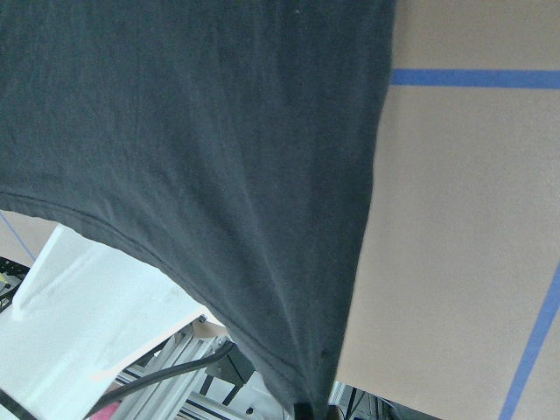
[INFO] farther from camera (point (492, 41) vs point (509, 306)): Point (509, 306).
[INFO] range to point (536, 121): 221 mm.
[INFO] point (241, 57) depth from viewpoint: 260 mm.
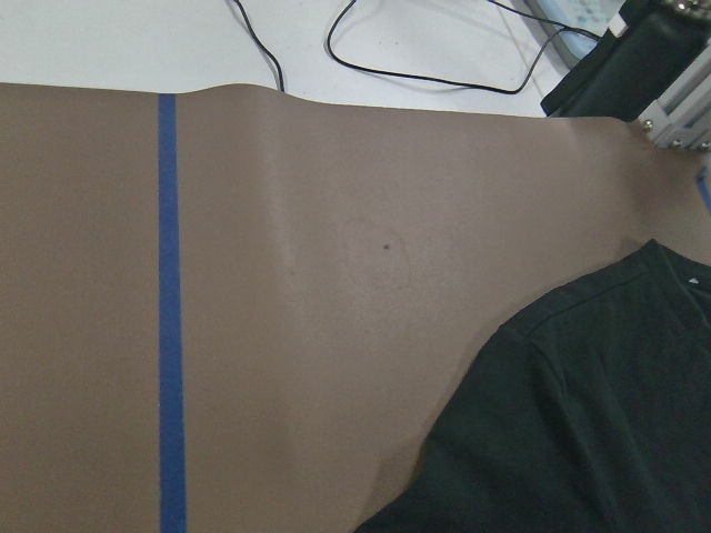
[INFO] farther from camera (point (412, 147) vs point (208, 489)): Point (412, 147).
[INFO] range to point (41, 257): 247 mm.
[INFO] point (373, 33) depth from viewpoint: 581 mm.
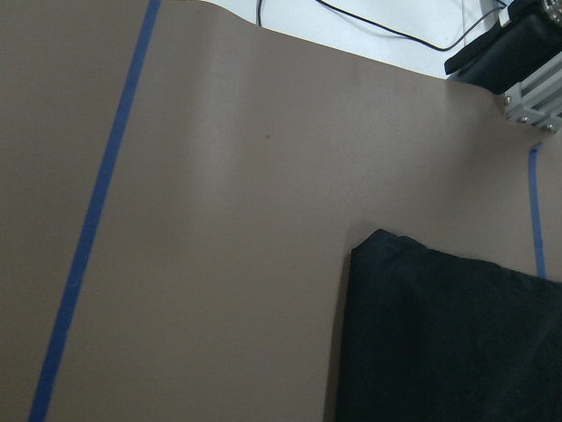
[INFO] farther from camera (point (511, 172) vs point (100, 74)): Point (511, 172).
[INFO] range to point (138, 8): 377 mm.
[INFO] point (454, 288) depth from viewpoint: 363 mm.
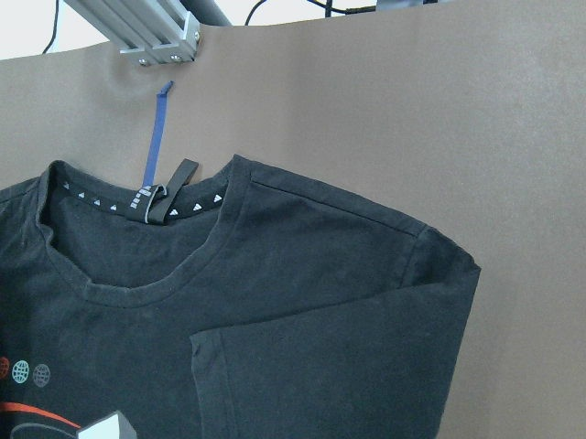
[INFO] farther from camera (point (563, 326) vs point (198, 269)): Point (198, 269).
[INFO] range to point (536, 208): 253 mm.
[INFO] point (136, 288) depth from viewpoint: 324 mm.
